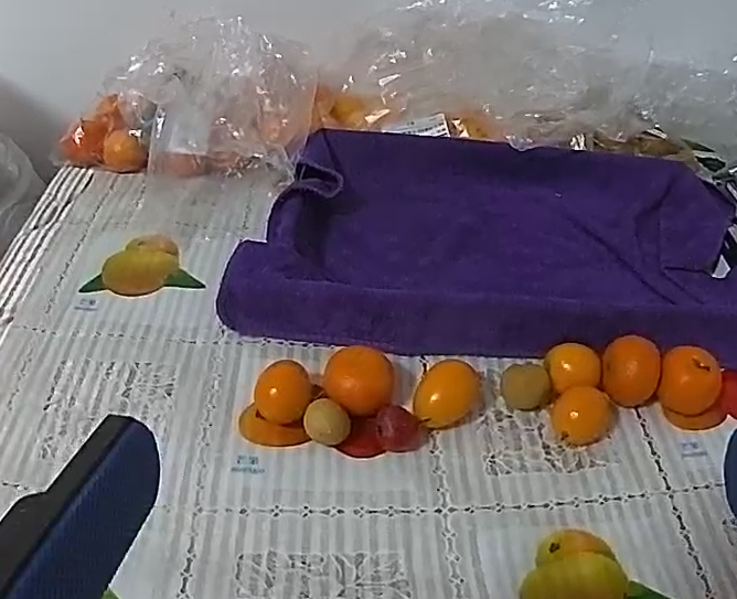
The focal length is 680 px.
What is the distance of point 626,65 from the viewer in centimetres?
55.6

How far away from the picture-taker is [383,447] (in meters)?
0.358

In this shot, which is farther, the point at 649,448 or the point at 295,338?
the point at 295,338

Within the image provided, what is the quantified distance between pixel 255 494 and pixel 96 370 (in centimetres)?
13.3

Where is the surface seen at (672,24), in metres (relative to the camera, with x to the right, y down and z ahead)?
(0.302, -0.273, 0.595)

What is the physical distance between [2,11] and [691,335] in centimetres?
69.5

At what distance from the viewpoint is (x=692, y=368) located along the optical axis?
1.186 ft

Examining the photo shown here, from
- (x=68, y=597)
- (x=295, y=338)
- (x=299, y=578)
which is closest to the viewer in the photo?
(x=68, y=597)

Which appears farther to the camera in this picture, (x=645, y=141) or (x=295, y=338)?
(x=645, y=141)

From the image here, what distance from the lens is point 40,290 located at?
1.431 ft

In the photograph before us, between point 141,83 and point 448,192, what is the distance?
27.2 centimetres

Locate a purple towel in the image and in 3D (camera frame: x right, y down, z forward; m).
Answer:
[500, 253], at (0.095, -0.033, 0.487)

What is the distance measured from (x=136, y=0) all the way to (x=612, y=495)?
1.919 feet

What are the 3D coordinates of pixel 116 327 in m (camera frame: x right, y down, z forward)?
(-0.161, 0.020, 0.416)

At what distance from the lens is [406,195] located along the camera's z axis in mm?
537

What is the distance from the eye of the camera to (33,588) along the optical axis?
0.073 meters

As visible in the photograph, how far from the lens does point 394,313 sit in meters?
0.399

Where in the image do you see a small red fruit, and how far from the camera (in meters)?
(397, 429), 0.351 meters

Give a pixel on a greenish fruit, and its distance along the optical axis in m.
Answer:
[524,385], 0.369 m

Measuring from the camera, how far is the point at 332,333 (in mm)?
409

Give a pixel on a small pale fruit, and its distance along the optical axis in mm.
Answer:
(326,418), 350 mm
